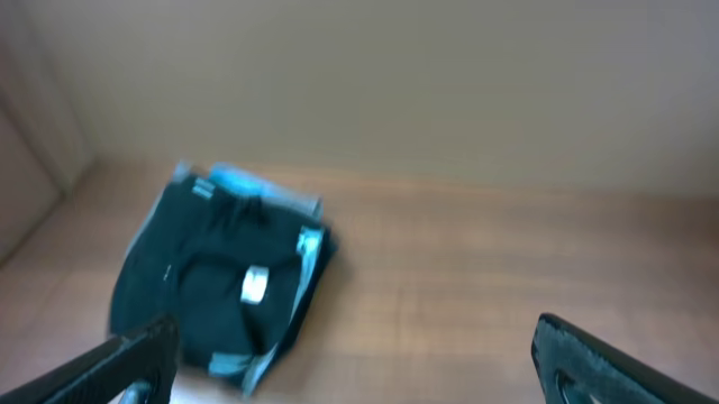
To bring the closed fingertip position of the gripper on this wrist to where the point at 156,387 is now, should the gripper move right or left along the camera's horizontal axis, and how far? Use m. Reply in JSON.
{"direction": "left", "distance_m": 0.047}

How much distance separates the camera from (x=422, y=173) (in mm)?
771

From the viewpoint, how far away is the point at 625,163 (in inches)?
29.10

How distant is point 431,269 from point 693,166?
0.604m

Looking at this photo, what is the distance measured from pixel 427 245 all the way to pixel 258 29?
1.486 ft

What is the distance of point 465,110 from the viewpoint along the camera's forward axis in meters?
0.660

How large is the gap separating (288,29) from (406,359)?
0.523m

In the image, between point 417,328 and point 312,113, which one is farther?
point 312,113

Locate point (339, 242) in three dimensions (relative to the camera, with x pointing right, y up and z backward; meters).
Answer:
(-0.037, -0.071, -0.648)

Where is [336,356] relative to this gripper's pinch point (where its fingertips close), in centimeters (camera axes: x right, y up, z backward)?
(-3.3, -18.0, -41.1)

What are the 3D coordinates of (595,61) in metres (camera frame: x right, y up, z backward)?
(0.382, 0.231, -0.586)

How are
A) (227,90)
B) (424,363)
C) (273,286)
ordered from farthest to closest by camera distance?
(227,90) > (424,363) > (273,286)

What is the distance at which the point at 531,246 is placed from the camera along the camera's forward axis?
67.2 centimetres

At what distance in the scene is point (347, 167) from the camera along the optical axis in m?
0.764

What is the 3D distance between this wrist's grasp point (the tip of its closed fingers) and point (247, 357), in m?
0.349

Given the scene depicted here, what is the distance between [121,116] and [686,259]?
1098mm

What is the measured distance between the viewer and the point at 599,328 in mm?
563

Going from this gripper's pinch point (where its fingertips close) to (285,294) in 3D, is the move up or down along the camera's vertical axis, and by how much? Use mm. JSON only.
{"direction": "down", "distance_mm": 78}

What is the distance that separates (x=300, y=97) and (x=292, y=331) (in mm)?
398

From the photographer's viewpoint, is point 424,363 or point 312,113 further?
point 312,113

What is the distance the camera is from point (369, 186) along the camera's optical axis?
29.73 inches

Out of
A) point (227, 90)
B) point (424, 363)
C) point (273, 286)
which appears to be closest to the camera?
point (273, 286)

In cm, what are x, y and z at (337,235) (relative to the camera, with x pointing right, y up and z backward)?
(-4.2, -5.8, -66.0)

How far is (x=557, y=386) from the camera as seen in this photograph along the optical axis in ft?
0.281

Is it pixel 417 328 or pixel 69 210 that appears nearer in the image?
pixel 417 328

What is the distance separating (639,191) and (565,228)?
0.787 feet

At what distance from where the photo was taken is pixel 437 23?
0.551 metres
